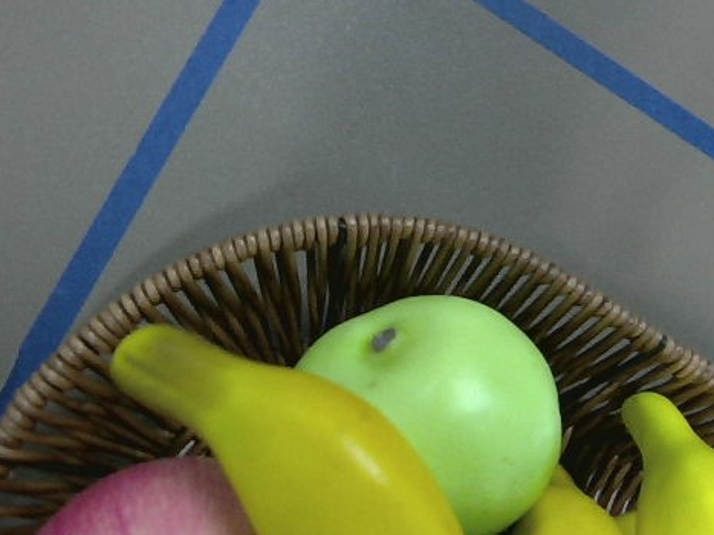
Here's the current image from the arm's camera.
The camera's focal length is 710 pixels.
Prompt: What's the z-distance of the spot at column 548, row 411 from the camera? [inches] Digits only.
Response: 7.0

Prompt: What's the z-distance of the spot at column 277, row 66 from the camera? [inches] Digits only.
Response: 9.2

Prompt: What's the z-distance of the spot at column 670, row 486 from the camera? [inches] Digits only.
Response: 7.3

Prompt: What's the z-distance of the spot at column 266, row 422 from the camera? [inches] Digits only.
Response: 5.4

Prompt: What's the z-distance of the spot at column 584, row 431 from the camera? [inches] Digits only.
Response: 9.5

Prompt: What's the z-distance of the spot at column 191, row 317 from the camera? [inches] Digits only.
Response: 7.8

